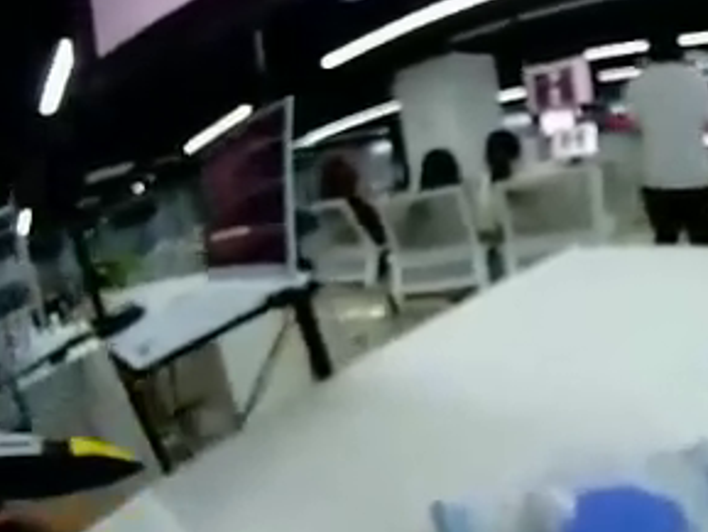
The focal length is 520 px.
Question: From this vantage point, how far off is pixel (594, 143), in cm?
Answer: 321.6 cm or so.

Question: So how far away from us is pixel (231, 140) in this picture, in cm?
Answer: Close to 84.3 cm.

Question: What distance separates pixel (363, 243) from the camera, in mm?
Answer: About 2926 mm.

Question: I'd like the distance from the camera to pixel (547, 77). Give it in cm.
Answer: It's about 332.8 cm away.

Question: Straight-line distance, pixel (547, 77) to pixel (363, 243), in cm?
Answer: Looks like 178.4 cm.

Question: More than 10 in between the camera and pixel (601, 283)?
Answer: Yes.

